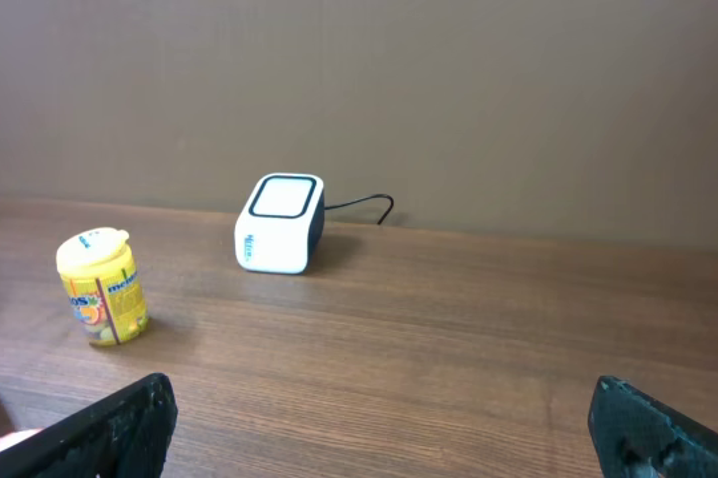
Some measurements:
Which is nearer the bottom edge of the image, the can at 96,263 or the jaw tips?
the jaw tips
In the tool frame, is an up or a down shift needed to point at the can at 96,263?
down
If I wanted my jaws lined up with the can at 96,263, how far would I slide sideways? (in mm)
244 mm to the left
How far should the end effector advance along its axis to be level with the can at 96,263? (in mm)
approximately 247 mm
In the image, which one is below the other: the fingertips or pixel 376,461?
pixel 376,461
